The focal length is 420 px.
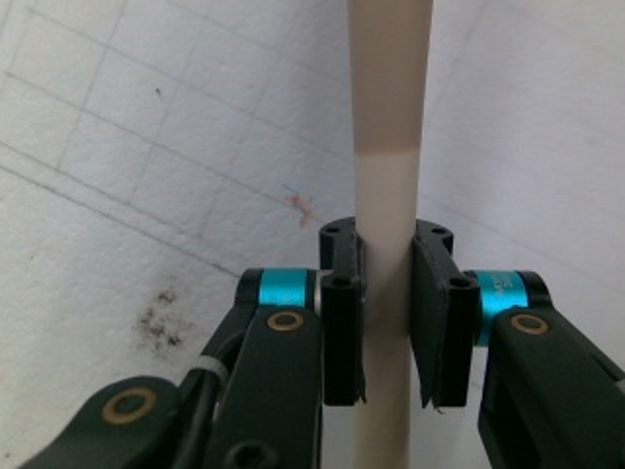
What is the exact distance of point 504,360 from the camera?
0.065 m

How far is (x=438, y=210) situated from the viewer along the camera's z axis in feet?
0.403

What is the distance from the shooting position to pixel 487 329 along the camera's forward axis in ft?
0.247

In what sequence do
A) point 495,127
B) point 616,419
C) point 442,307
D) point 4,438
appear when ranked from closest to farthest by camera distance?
point 616,419 → point 442,307 → point 495,127 → point 4,438

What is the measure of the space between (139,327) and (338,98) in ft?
0.302

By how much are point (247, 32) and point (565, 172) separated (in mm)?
102

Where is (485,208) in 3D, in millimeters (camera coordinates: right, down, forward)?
(51, -8, 122)

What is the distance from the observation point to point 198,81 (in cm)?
12.6

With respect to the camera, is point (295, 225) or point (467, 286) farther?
point (295, 225)

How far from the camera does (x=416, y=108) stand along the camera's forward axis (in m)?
0.081

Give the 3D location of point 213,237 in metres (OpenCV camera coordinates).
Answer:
(-0.029, 0.001, 0.130)

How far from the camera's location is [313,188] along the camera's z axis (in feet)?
0.412

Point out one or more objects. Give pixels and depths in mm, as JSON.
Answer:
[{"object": "pale handle", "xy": [387, 184], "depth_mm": 86}]

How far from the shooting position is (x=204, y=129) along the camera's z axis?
0.417 feet

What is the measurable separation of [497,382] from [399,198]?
0.129 ft

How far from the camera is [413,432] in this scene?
0.129 m

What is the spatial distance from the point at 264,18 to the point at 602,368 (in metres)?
0.118

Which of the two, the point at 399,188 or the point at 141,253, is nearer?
the point at 399,188
